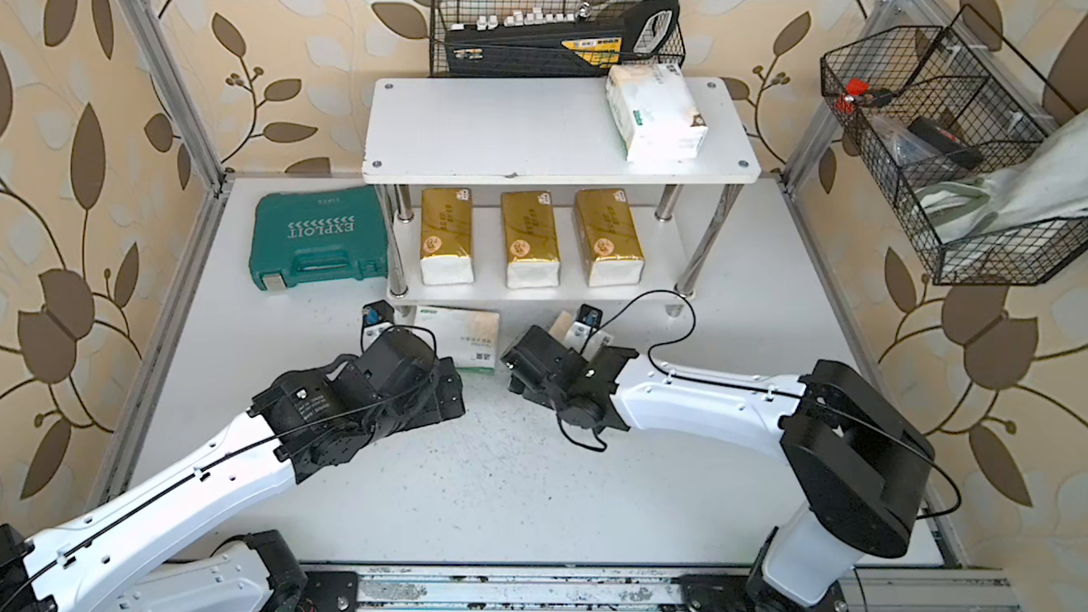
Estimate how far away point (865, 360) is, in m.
1.026
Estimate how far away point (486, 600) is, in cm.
76.2
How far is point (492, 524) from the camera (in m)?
0.823
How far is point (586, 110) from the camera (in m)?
0.826
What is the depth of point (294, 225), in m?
1.087
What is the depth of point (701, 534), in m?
0.831
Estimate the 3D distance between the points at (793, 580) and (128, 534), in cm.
61.3
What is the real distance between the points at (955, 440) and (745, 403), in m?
0.592
